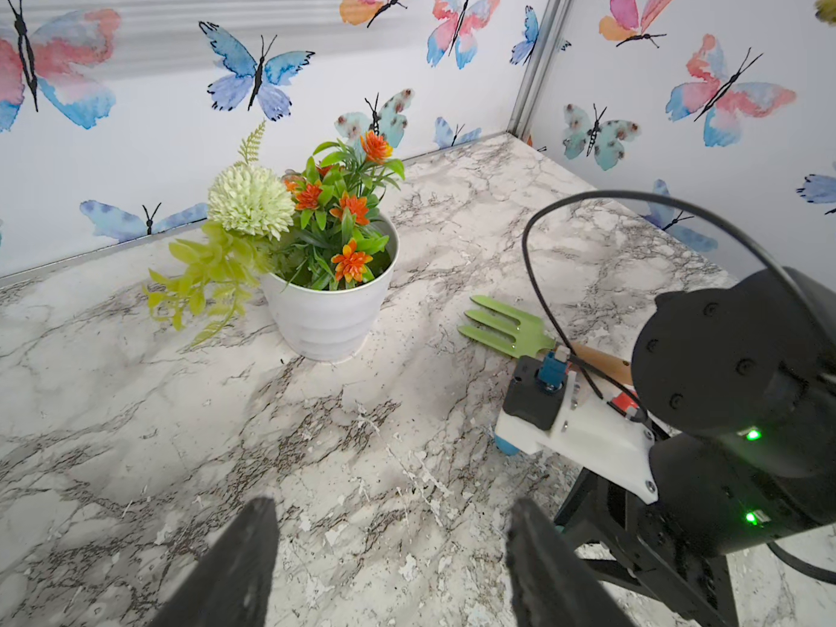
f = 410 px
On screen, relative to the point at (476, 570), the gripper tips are higher.
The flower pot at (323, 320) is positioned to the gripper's left.
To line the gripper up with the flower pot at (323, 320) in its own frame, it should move 0.054m left and 0.093m down.
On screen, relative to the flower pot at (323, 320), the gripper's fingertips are lower.
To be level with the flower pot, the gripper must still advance 0.231m.
